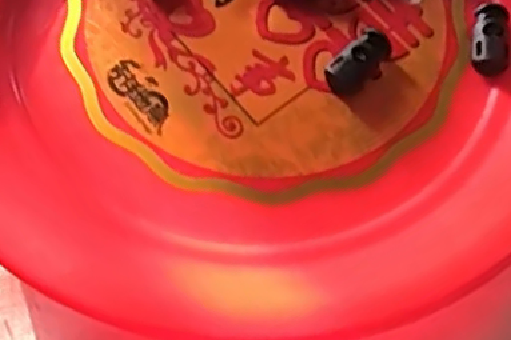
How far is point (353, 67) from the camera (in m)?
0.295
